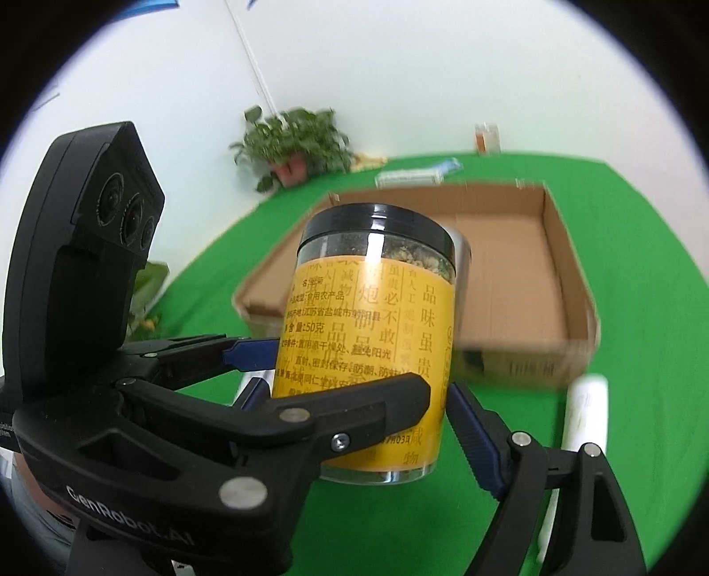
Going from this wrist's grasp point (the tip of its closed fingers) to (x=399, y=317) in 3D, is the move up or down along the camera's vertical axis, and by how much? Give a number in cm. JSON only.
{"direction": "up", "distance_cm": 3.3}

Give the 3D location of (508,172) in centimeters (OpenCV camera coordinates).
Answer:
(44.5, -39.4, 63.7)

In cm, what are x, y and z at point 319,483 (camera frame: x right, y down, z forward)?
(-3.6, 17.3, 22.8)

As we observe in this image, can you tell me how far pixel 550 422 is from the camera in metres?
0.20

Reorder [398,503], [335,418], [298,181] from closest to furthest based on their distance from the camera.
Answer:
[335,418], [398,503], [298,181]

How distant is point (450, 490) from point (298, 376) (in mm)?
189

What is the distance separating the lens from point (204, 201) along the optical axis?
842 millimetres

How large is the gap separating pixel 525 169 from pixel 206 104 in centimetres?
115.4

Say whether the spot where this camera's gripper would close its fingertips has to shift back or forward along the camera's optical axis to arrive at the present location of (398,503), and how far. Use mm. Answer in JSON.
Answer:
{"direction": "forward", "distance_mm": 66}

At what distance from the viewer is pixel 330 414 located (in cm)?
6.8

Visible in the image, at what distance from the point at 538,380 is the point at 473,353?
0.08 meters

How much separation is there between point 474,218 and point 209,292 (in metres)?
0.60

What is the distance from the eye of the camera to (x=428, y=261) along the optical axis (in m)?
0.11

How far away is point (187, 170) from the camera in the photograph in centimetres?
75.1

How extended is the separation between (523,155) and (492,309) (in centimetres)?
80.0

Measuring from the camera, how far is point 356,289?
4.14 inches

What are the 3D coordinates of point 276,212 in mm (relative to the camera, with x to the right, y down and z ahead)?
(-271, -327, 873)

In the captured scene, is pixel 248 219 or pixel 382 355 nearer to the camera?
pixel 382 355

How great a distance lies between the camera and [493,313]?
0.31 m

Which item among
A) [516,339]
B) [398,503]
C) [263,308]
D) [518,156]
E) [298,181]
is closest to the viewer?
[398,503]

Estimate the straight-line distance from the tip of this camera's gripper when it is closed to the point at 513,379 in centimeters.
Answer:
18.1

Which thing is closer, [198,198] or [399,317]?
[399,317]

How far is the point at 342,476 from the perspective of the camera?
0.311 ft

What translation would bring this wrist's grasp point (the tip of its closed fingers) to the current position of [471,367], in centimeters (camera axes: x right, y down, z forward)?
(10.7, 1.9, 10.6)

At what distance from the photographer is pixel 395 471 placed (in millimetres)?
97

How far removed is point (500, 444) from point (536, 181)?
29.53 inches

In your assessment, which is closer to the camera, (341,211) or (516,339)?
(341,211)
